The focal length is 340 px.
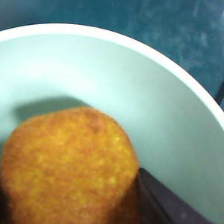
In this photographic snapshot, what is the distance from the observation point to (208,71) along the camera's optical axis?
0.578 feet

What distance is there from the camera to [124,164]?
0.366 feet

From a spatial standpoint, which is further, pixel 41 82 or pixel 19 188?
pixel 41 82

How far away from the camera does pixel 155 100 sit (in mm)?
128

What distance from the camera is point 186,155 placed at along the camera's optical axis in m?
0.128

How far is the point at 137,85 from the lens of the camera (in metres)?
0.128

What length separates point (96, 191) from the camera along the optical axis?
0.342 feet

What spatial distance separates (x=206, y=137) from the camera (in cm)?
11.9

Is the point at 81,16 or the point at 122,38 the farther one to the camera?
the point at 81,16

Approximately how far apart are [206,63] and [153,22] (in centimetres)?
3.3

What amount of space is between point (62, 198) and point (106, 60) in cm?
5.2

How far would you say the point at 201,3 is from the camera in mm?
181

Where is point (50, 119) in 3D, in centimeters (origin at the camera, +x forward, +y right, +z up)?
(11.3, -2.1, -0.3)

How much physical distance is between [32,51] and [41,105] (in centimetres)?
3.2

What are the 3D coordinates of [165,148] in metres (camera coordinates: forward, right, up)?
(0.134, 0.020, -0.014)

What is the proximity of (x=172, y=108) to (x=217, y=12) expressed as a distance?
8.3 centimetres

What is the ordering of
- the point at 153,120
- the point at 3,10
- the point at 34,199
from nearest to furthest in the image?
the point at 34,199 < the point at 153,120 < the point at 3,10

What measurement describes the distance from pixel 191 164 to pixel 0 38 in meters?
0.079

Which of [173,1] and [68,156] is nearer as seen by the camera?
[68,156]

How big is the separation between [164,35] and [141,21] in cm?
1.4

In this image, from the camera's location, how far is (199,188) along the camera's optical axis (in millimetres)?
127

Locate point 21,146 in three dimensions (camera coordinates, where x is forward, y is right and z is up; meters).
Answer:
(0.107, -0.029, -0.011)

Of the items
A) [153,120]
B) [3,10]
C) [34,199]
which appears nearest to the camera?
[34,199]
